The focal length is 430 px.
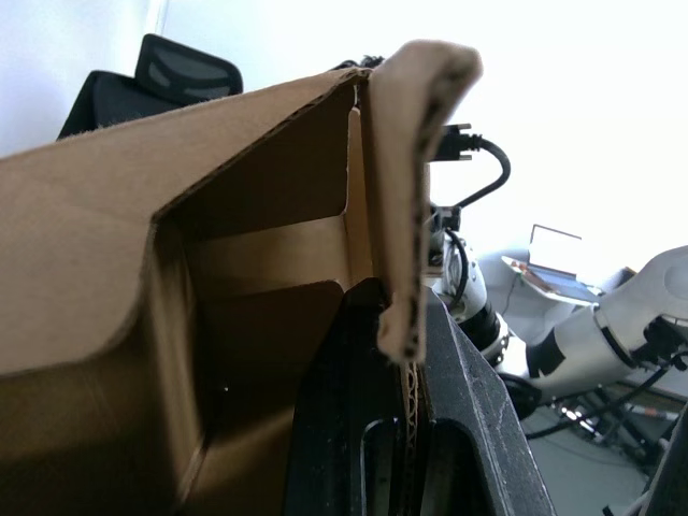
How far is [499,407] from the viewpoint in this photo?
64 millimetres

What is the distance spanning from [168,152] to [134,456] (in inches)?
2.41

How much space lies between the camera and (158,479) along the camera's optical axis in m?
0.086

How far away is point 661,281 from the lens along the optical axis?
0.311 m

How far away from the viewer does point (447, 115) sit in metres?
0.068

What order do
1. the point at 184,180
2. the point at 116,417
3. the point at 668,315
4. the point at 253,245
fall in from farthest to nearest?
the point at 668,315, the point at 253,245, the point at 116,417, the point at 184,180

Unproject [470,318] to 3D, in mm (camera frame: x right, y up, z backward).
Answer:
(106, -52, -354)

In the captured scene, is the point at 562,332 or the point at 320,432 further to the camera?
the point at 562,332

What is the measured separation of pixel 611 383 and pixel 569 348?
4.3cm

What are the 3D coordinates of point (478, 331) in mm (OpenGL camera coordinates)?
(116, -65, -362)

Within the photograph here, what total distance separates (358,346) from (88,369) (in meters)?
0.049

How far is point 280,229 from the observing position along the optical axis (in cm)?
12.9

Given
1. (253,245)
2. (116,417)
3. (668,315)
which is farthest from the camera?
(668,315)

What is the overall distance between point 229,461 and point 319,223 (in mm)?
72

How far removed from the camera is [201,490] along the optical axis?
0.095 meters

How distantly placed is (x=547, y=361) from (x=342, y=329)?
36.3 centimetres

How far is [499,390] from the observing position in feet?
0.222

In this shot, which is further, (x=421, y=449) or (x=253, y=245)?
(x=253, y=245)

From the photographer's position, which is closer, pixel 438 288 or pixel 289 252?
pixel 289 252

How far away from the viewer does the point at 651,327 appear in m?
0.314

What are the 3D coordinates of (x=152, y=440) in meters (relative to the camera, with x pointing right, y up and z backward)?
(-0.038, -0.037, -0.084)

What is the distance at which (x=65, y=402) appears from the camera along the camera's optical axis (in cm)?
7.6
